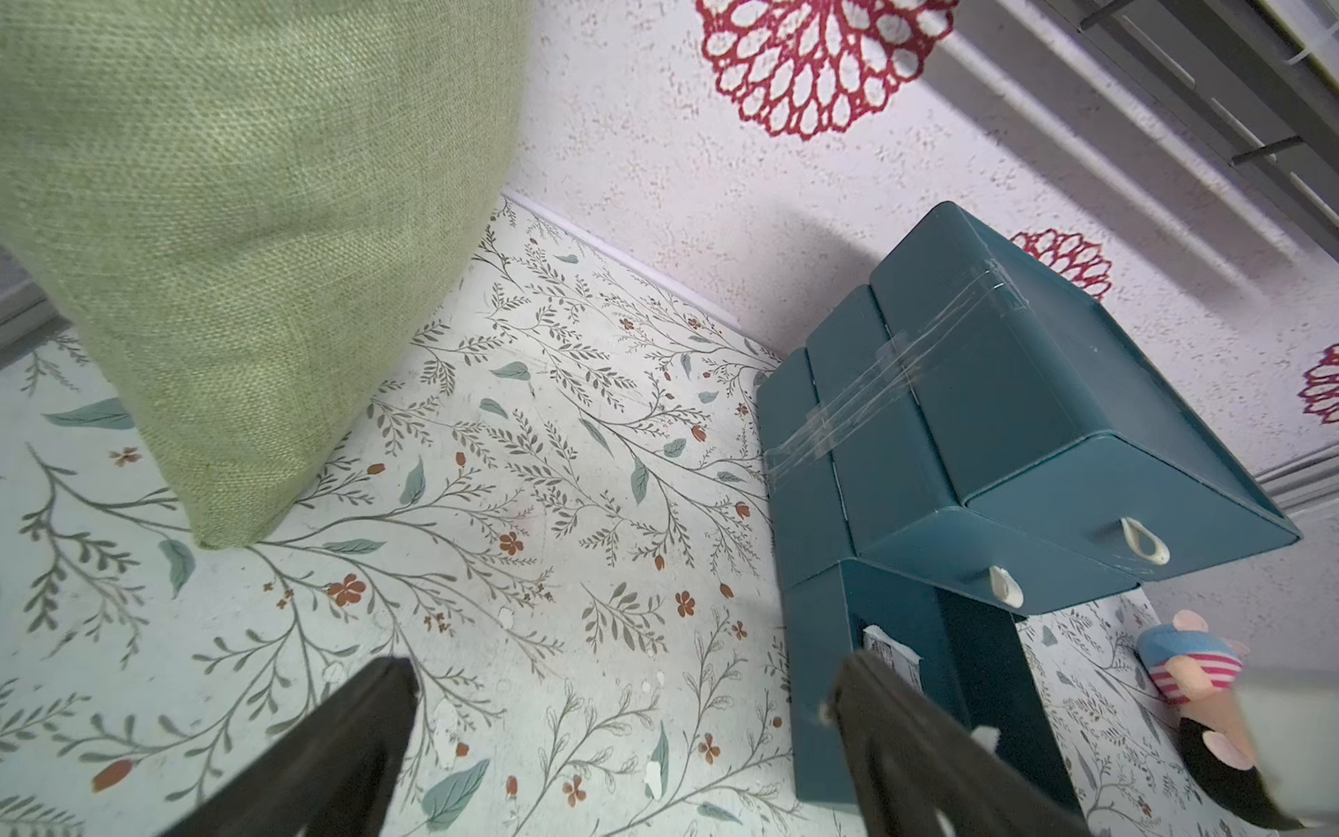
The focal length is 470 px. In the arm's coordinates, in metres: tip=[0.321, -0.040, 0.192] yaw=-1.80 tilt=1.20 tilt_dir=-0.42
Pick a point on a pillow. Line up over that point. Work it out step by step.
Pillow: at (253, 158)
Spot straight below the gripper: (467, 762)
Error right in the picture ≈ -0.124 m
Error up in the picture ≈ 0.128 m
Picture right, in the arm's axes = (cos(yaw), sin(yaw)) = (cos(-1.80), sin(-1.80)) = (-0.227, -0.974)
Picture up, in the arm's axes = (-sin(yaw), cos(yaw)) = (0.974, -0.227)
Move = error right * picture right + error up * picture up = -0.124 * (-0.227, -0.974) + 0.128 * (0.974, -0.227) = (0.153, 0.092) m
New position = tip + move = (0.321, -0.040) + (0.153, 0.092) = (0.474, 0.052) m
Distance to move = sqrt(0.153^2 + 0.092^2) = 0.179 m
Lined up before the move (within 0.02 m)? 0.179 >= 0.02, so no
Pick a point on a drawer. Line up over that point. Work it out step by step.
Drawer: at (811, 538)
Spot straight below the gripper: (467, 762)
Error right in the picture ≈ 0.221 m
Error up in the picture ≈ 0.137 m
Picture right, in the arm's axes = (cos(yaw), sin(yaw)) = (cos(-1.80), sin(-1.80)) = (-0.227, -0.974)
Picture up, in the arm's axes = (-sin(yaw), cos(yaw)) = (0.974, -0.227)
Move = error right * picture right + error up * picture up = 0.221 * (-0.227, -0.974) + 0.137 * (0.974, -0.227) = (0.083, -0.246) m
New position = tip + move = (0.321, -0.040) + (0.083, -0.246) = (0.404, -0.286) m
Distance to move = sqrt(0.083^2 + (-0.246)^2) = 0.260 m
Lined up before the move (within 0.02 m)? 0.260 >= 0.02, so no
